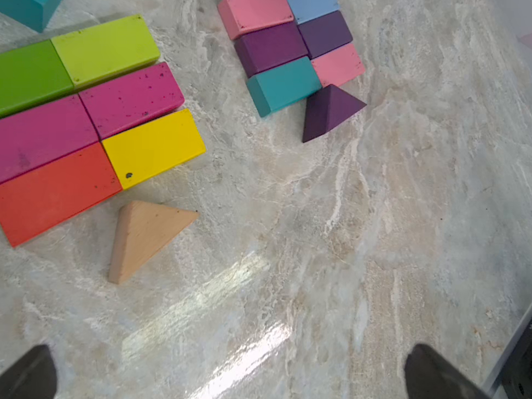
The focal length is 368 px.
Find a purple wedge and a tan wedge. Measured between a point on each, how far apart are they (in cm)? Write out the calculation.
Purple wedge: pixel (330, 108), depth ≈ 28.9 cm
Tan wedge: pixel (144, 234), depth ≈ 19.8 cm
Gap across the image ≈ 14.4 cm
Depth gap = 28.9 − 19.8 = 9.1 cm
Total distance = √(gap across the image² + depth gap²) = √(14.4² + 9.1²) = 17.0 cm
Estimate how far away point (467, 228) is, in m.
0.38
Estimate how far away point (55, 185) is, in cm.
19.5
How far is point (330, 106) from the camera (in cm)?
29.0
